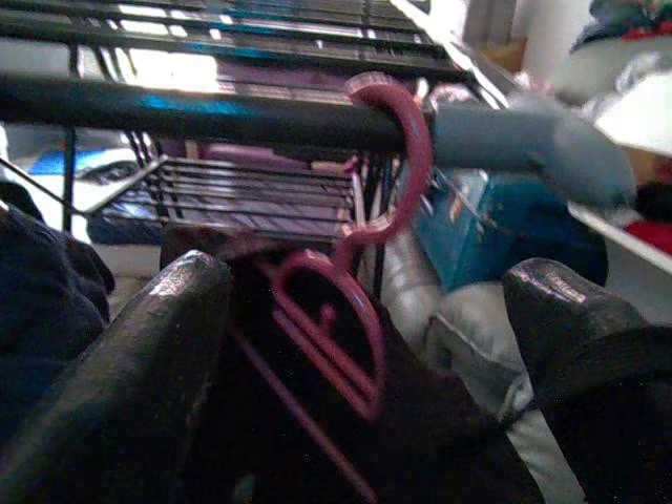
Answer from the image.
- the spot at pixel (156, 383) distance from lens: 2.4 inches
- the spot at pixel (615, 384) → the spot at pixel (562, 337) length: 0.5 inches
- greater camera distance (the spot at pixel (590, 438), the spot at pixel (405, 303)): The spot at pixel (405, 303)
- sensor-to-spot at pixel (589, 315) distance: 2.8 inches
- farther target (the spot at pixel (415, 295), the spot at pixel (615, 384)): The spot at pixel (415, 295)
